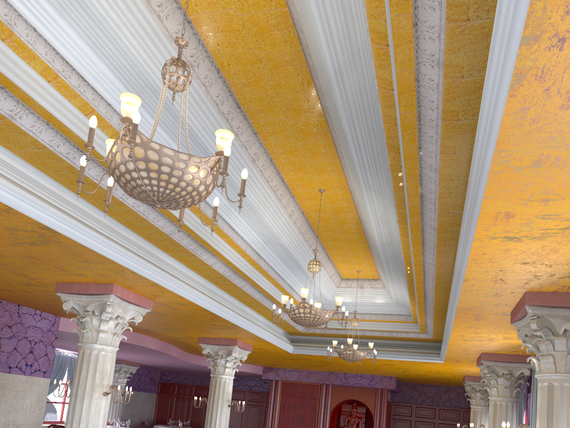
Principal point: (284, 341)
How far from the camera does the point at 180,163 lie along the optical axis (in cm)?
278

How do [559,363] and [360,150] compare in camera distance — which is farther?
[559,363]

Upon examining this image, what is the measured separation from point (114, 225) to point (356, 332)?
24.9 ft

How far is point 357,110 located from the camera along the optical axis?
14.4 feet

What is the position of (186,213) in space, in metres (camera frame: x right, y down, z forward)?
(-1.26, -1.65, 6.13)

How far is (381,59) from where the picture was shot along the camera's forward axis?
327 cm

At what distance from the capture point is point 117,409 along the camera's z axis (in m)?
18.0

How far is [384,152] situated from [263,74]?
1.45 m

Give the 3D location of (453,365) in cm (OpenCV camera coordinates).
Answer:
(439, 61, 1238)

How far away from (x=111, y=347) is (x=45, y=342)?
3.97m

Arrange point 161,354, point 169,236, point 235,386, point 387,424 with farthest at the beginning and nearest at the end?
point 235,386 → point 387,424 → point 161,354 → point 169,236

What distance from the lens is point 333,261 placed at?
33.8 ft

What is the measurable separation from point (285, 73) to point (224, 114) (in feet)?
2.73

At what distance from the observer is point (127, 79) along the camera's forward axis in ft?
14.0

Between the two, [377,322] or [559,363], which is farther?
[377,322]

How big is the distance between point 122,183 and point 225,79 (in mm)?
2613

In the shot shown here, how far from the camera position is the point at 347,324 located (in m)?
12.2

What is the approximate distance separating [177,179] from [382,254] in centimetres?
583

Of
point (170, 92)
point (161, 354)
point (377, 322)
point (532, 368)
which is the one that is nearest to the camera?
point (170, 92)

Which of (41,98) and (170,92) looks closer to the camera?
(41,98)

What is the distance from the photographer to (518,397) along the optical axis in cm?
984

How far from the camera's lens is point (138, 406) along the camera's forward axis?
20663 millimetres

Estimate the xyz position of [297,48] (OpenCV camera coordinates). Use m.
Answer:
(0.11, -2.69, 4.37)
